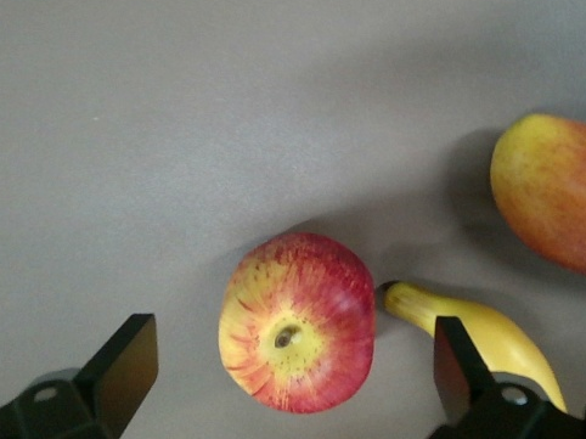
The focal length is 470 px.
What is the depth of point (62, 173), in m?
0.26
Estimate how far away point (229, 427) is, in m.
0.26
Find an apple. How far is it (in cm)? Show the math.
Position in the image: (298, 309)
Opposite edges: (220, 319), (373, 325)
Apparent span = √((373 − 220)² + (325 − 319)²) = 153 px
Physical span ≈ 6.2 cm
Distance = focal length × physical span ÷ apparent span = 470 × 6.2 ÷ 153 = 19.0 cm
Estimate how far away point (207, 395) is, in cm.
25.9
